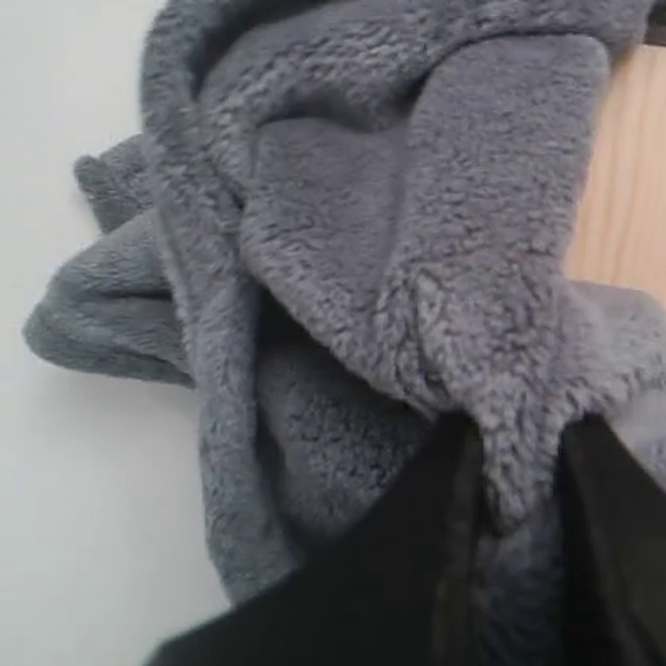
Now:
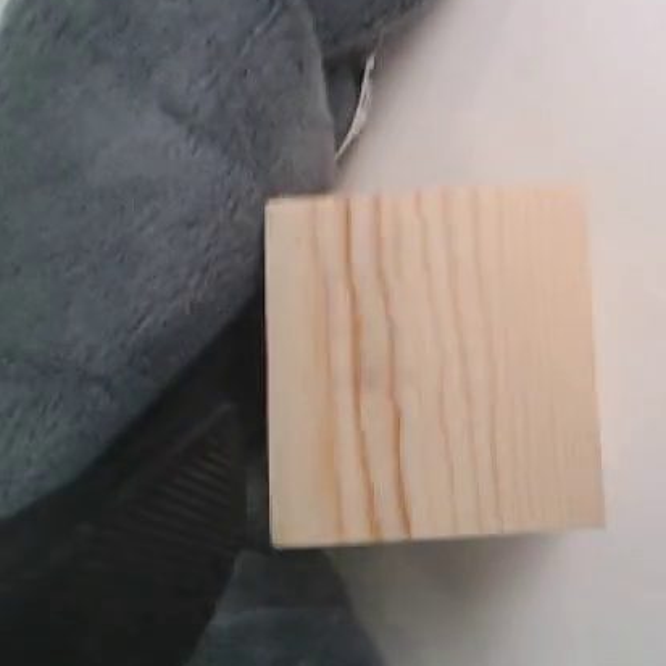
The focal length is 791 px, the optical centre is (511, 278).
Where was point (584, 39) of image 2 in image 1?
out of view
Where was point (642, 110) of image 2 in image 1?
out of view
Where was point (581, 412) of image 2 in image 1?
out of view
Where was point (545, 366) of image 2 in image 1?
out of view
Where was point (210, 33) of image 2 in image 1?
out of view
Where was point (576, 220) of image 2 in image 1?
out of view
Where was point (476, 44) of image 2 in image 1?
out of view
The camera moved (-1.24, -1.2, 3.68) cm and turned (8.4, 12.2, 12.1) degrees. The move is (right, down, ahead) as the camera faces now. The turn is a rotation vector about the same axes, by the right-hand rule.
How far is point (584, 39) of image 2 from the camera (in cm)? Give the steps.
Match in image 1: out of view, so can't triangulate
Estimated depth: about 27.3 cm
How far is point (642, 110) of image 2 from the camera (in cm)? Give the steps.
Match in image 1: out of view, so can't triangulate
Estimated depth: about 27.0 cm
